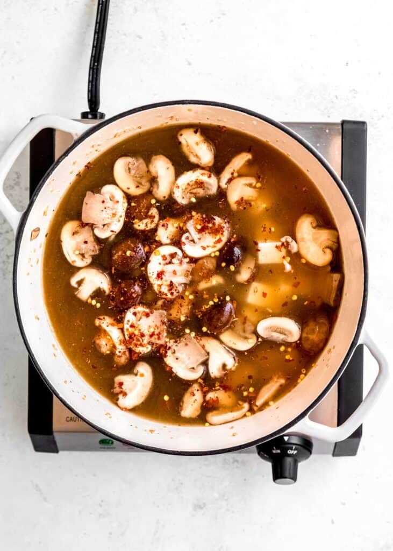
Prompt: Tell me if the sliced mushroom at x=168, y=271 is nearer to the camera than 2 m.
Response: yes

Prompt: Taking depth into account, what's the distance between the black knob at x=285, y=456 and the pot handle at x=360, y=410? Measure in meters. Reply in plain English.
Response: distance from the black knob at x=285, y=456 to the pot handle at x=360, y=410 is roughly 0.09 m

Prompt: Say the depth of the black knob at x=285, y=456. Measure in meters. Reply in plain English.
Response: The black knob at x=285, y=456 appears at a camera distance of 0.83 m.

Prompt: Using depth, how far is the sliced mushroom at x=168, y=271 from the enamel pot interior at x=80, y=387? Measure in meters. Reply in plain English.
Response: The distance separating the sliced mushroom at x=168, y=271 and the enamel pot interior at x=80, y=387 is roughly 0.12 m.

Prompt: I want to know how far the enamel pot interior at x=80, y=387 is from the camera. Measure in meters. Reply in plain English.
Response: The enamel pot interior at x=80, y=387 lies at roughly 0.84 m from the camera.

